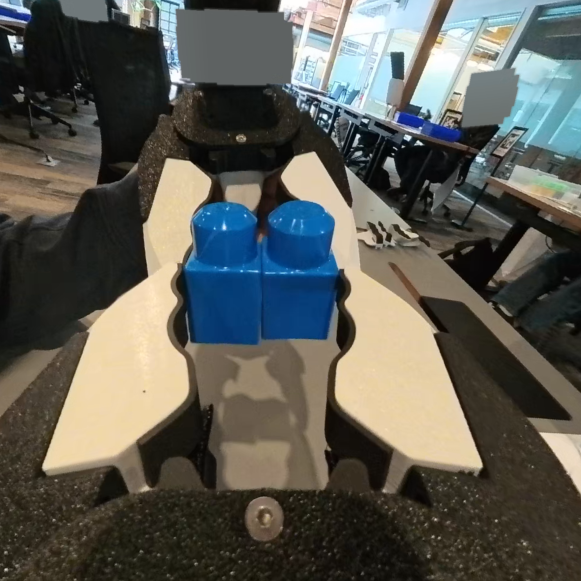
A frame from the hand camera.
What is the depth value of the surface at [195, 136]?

17.1 cm

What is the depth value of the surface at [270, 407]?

33.7 cm

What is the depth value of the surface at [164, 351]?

8.1 cm

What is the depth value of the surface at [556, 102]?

436.6 cm

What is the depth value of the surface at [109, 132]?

105.5 cm

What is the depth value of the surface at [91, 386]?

7.0 cm

